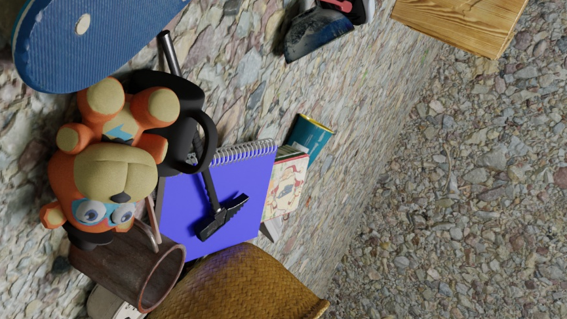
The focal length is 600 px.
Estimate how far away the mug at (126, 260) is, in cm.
68.3
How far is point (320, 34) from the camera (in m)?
0.891
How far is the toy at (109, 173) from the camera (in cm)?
56.8
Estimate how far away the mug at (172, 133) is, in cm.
62.4
